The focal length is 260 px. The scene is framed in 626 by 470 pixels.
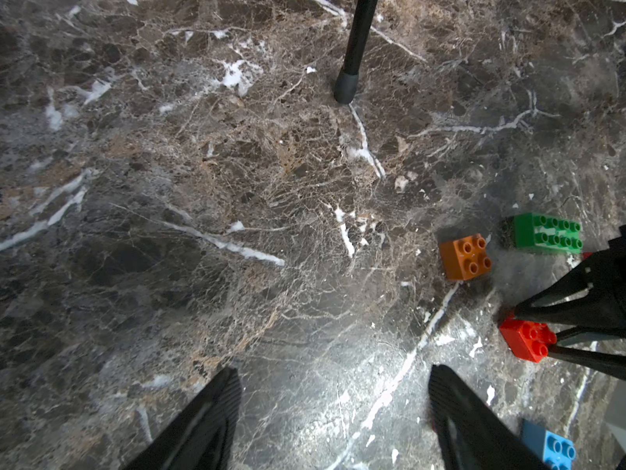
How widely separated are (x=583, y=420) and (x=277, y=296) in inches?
12.67

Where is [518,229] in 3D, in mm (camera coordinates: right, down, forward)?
(209, -6, 254)

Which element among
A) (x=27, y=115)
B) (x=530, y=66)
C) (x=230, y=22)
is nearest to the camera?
(x=27, y=115)

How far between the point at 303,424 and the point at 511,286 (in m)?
0.224

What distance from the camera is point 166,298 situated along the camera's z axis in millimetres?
176

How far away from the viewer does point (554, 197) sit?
0.918 feet

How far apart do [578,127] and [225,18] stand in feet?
1.388

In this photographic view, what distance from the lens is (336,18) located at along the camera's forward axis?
24.2cm

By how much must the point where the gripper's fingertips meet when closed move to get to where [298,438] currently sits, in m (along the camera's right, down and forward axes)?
(-0.016, 0.081, 0.086)

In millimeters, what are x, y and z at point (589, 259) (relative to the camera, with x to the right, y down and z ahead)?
(225, 19, 199)

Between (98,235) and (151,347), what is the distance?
0.073m

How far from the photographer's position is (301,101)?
0.721 ft

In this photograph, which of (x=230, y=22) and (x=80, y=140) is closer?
(x=80, y=140)

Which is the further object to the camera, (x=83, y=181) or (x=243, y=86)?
(x=243, y=86)

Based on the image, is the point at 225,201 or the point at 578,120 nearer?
the point at 225,201

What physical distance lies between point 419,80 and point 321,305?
22.7 centimetres

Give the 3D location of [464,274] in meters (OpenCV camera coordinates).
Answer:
(0.127, 0.031, 0.213)

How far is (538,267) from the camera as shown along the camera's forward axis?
0.849 ft

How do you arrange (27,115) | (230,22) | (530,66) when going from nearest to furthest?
(27,115)
(230,22)
(530,66)

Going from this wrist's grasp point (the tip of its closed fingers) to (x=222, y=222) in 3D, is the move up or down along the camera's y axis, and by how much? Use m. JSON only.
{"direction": "up", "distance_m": 0.057}

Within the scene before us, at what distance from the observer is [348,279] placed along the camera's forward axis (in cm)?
20.7

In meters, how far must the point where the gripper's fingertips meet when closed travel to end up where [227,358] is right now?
0.107

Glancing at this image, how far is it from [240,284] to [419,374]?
6.16 inches

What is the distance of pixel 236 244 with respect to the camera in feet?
0.627

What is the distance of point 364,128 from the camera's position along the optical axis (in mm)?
231

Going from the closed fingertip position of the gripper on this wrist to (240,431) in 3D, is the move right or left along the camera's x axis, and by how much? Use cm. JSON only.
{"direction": "left", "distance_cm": 5.2}

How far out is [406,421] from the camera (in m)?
0.202
